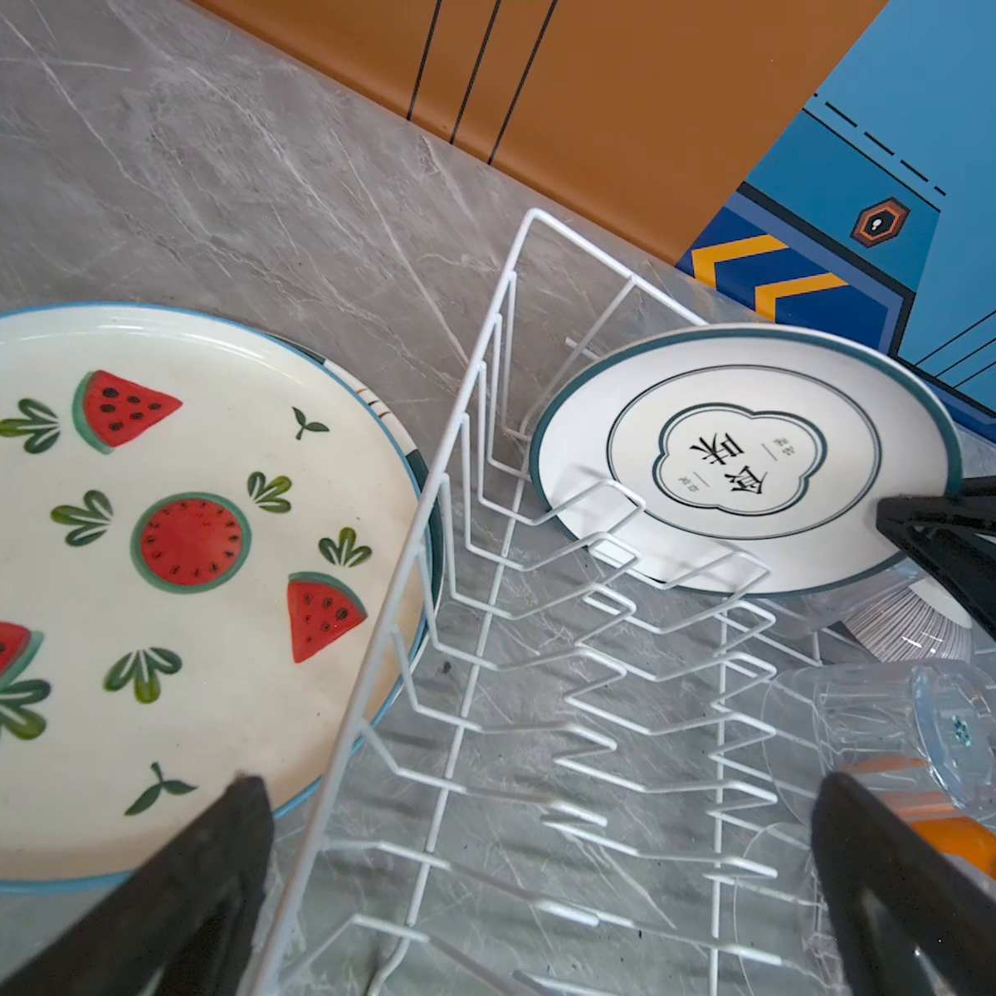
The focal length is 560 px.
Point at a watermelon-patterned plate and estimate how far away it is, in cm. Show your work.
Position in the image: (73, 586)
Edges: (95, 305), (95, 876)
Size in pixels = 876 - 305 = 571 px
Physical size: about 19.7 cm
Distance from the camera = focal length * physical size / size in pixels = 560 * 19.7 / 571 = 19.3 cm
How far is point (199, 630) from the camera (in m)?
0.21
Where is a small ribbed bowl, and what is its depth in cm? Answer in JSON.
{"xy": [909, 617], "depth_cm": 35.2}
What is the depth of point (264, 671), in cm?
21.1
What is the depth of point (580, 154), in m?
0.48
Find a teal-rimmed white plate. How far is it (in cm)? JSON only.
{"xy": [744, 456], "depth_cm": 25.4}
